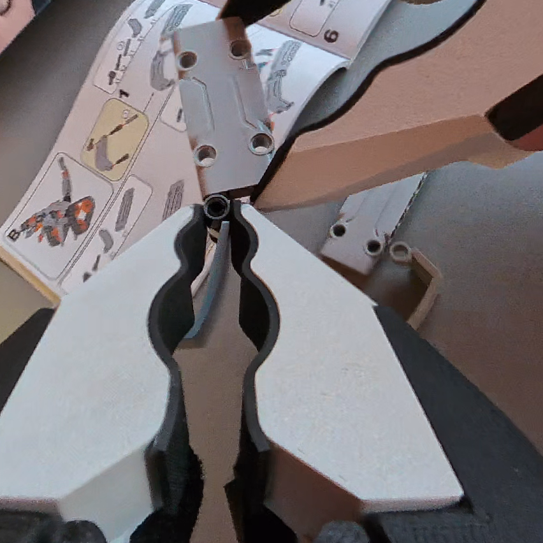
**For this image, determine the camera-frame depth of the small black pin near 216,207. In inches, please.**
5.7 in

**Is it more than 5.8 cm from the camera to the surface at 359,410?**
Yes

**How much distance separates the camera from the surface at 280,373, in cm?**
8.3 cm

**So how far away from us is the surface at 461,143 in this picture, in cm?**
10.7 cm

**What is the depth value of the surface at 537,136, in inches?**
4.6 in

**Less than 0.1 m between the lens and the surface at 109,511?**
Yes

